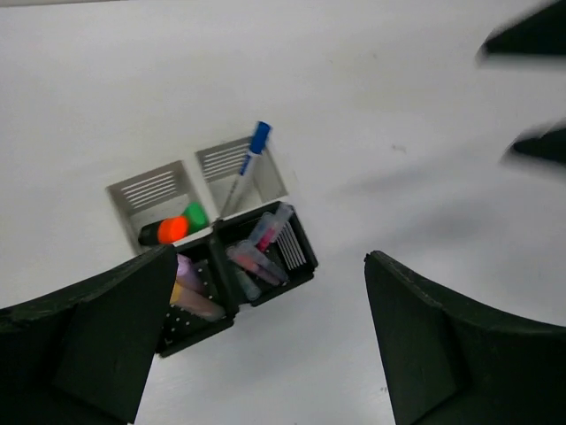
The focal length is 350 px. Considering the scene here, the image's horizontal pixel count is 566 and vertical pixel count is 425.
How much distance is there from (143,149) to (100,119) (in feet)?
0.22

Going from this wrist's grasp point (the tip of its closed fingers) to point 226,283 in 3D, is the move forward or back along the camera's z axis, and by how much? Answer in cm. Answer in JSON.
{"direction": "forward", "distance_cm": 16.9}

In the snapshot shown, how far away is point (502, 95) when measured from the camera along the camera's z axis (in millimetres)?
618

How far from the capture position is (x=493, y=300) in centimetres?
50.0

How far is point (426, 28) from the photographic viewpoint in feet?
2.03

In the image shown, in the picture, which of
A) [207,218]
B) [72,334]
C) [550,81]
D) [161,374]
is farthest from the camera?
[550,81]

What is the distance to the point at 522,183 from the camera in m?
0.57

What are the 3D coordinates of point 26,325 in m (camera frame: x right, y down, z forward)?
(-0.049, 0.021, 0.065)

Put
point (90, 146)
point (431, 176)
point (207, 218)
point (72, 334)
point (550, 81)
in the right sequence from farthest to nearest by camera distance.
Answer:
point (550, 81), point (431, 176), point (90, 146), point (207, 218), point (72, 334)

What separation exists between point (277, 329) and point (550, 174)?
1.770 ft

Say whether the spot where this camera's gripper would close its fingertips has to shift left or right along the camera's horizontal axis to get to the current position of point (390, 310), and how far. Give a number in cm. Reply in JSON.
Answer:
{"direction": "right", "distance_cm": 4.1}

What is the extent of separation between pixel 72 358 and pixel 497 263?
576 millimetres

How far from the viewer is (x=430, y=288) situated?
0.10m

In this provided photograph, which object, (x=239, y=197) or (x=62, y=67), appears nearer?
(x=239, y=197)

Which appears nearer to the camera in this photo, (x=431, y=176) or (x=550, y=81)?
(x=431, y=176)

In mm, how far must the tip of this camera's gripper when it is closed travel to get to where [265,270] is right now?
243

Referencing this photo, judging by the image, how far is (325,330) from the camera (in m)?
0.43

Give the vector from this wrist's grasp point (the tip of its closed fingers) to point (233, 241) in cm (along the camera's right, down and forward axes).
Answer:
(-4.6, 1.1, 22.3)

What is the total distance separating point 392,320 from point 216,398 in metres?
0.34

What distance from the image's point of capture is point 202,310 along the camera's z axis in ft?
1.23

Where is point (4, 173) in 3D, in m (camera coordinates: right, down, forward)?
(-0.323, -0.049, 0.399)

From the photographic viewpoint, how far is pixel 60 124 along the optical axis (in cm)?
42.8

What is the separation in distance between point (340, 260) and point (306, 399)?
0.17 m

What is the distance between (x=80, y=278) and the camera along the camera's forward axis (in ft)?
1.27

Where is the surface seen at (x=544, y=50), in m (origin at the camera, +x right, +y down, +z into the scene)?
(0.140, -0.089, 0.184)

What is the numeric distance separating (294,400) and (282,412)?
0.02 meters

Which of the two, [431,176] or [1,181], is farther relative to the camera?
[431,176]
